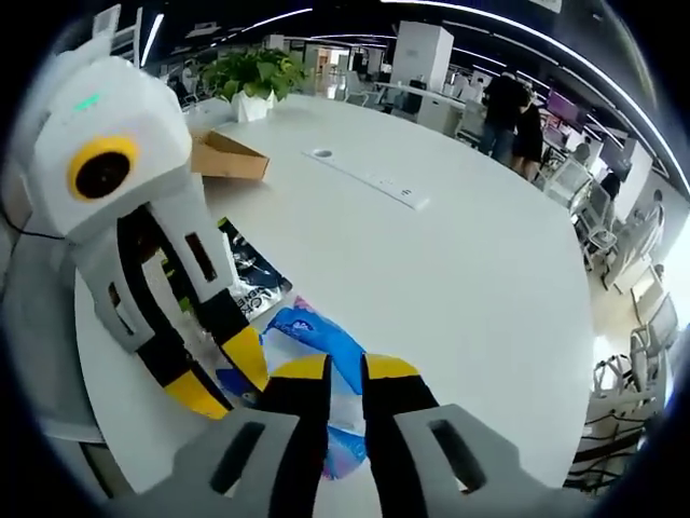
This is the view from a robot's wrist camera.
The z-distance from the camera to the leafy plant at pixel (250, 73) is 50.3 centimeters.
In this image, the depth of the long white power strip at pixel (367, 179) is roughly 41.5 centimeters.
The segment joining the leafy plant at pixel (250, 73) and the flat dark printed wrapper at pixel (250, 278) has a length of 68.6 centimeters.
Between the brown cardboard box at pixel (228, 157) and the surface at (460, 340), the one that lies farther from the camera is the brown cardboard box at pixel (228, 157).
Along the optical axis, the surface at (326, 106) is offset behind the surface at (174, 162) by 82.2 centimeters.
